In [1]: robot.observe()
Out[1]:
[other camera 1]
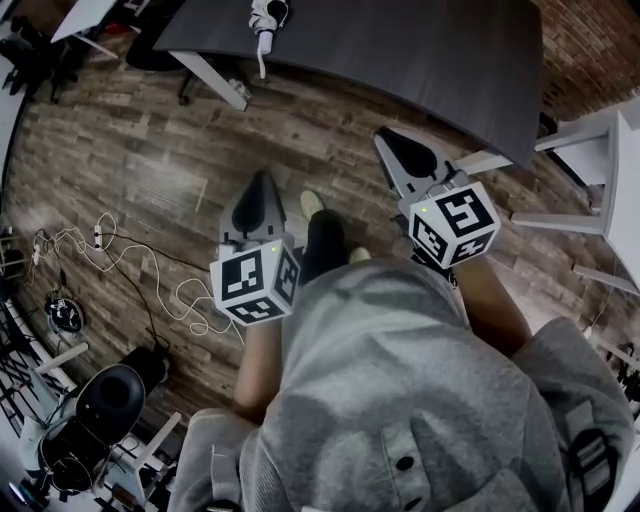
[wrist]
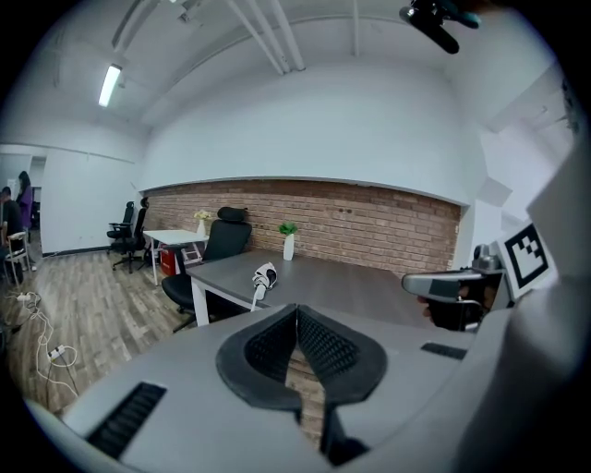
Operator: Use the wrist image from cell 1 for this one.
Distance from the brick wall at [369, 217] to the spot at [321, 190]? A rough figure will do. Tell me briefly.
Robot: Roughly 47 centimeters in a straight line.
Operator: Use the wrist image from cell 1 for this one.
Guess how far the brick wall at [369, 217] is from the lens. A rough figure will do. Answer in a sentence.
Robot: It's roughly 108 centimeters from the lens.
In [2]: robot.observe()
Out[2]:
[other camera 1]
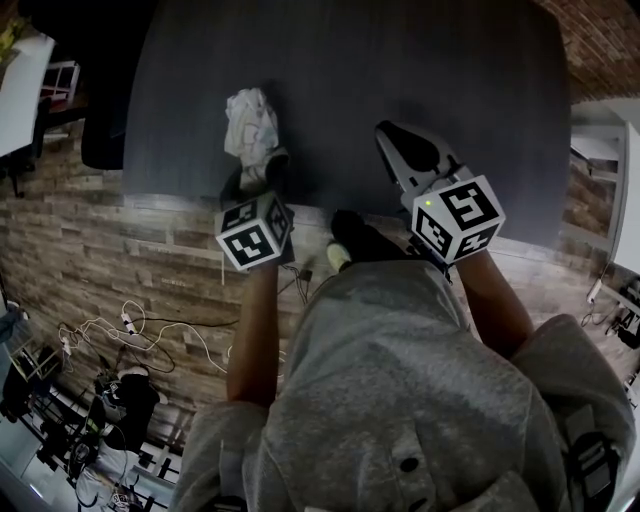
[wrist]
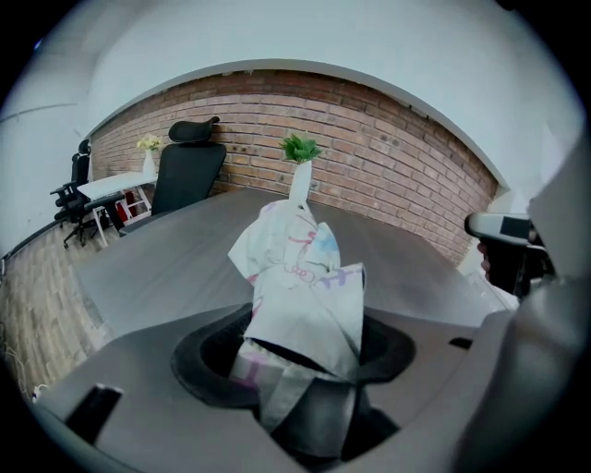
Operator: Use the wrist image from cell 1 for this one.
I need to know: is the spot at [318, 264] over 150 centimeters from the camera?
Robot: no
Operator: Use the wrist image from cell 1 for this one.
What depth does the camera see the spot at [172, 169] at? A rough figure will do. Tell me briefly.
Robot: 163 centimeters, roughly.
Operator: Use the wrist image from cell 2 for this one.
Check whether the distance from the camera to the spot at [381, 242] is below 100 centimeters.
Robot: yes
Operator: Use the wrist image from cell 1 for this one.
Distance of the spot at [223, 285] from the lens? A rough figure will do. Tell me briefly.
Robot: Maybe 55 centimeters.
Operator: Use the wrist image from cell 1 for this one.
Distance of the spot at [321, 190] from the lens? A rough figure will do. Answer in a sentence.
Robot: The depth is 118 centimeters.
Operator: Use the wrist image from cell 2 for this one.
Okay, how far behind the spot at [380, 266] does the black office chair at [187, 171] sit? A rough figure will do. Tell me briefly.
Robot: Estimated 26 centimeters.
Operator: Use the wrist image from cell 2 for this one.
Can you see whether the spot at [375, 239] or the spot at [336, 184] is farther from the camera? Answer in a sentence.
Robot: The farther one is the spot at [336, 184].
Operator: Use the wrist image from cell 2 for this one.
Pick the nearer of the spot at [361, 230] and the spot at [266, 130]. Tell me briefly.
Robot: The spot at [361, 230], by the look of it.
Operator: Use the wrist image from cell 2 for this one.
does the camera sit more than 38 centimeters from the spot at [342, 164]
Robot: yes
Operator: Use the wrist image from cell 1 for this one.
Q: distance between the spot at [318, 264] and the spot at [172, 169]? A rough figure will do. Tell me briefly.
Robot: 252 centimeters
